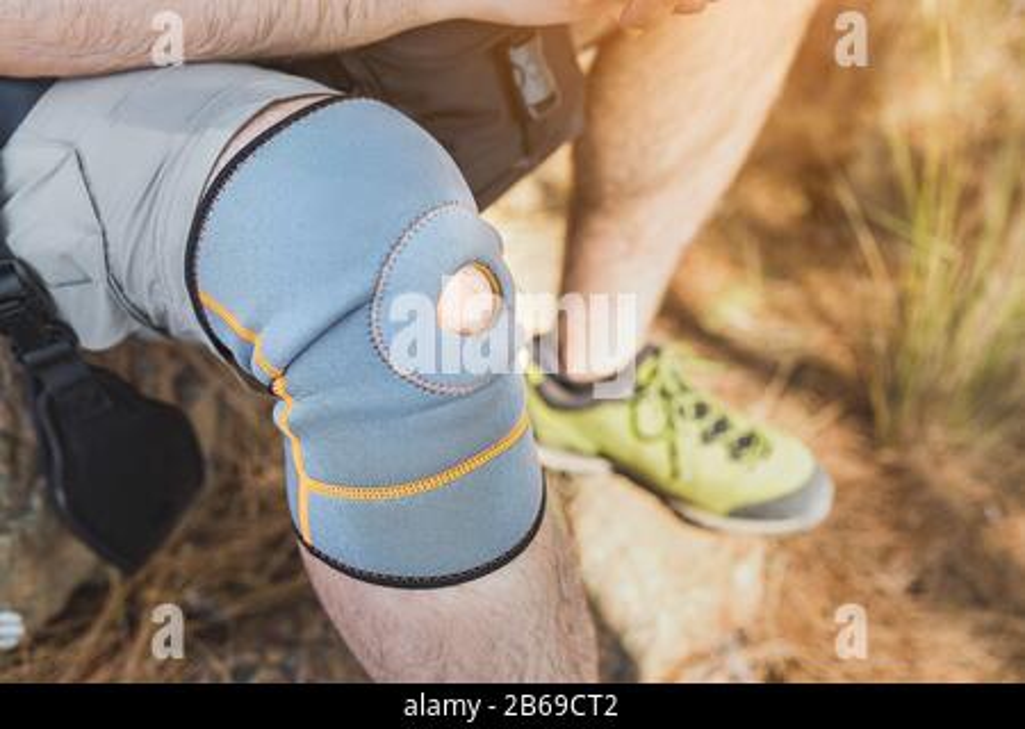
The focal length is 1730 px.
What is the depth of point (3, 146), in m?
1.022
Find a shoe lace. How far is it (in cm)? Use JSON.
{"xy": [689, 418], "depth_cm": 141.2}
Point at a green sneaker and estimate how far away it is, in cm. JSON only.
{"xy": [682, 449], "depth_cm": 140.3}
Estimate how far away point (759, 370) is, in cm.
160.3
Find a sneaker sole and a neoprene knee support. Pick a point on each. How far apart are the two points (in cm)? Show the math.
Sneaker sole: pixel (684, 506), depth ~ 142.2 cm
Neoprene knee support: pixel (342, 340), depth ~ 95.7 cm
Difference across the image ~ 26.9 cm
Depth difference = 142.2 - 95.7 = 46.5 cm
Distance = sqrt(difference across the image**2 + depth difference**2) = sqrt(26.9**2 + 46.5**2) = 53.7 cm
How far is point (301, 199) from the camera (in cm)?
95.7
